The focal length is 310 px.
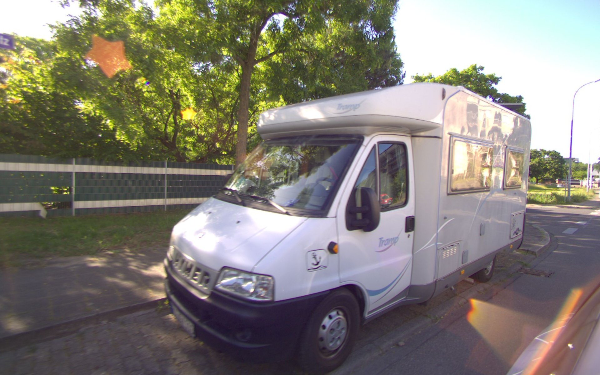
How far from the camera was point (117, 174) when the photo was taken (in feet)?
31.0

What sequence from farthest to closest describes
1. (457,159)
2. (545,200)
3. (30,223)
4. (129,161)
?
(545,200) → (129,161) → (30,223) → (457,159)

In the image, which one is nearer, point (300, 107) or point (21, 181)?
point (300, 107)

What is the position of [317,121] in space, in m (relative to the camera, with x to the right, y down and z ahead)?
(0.22, -0.60, 3.12)

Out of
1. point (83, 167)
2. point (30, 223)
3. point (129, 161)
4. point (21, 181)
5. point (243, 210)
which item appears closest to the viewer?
point (243, 210)

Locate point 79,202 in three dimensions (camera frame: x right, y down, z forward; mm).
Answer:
(-6190, 507, 8882)

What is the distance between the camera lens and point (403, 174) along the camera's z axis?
3221mm

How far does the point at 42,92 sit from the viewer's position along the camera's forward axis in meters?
8.78

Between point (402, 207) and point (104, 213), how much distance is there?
29.9ft

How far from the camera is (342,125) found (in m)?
2.94

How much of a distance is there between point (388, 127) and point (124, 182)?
910 centimetres

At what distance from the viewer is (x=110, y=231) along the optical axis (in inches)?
234

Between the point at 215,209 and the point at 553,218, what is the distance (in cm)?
1438

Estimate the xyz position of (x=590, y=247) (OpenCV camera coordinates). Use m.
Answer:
(7.07, 1.46, 7.44)

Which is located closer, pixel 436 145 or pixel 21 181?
pixel 436 145

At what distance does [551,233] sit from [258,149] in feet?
30.7

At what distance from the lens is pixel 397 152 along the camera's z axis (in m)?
3.20

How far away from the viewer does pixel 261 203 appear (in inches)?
111

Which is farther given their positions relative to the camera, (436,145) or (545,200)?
(545,200)

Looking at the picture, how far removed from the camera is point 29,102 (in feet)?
29.8

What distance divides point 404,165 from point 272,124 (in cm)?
155

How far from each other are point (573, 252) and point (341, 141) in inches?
288

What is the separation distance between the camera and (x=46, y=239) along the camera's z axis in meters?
5.24
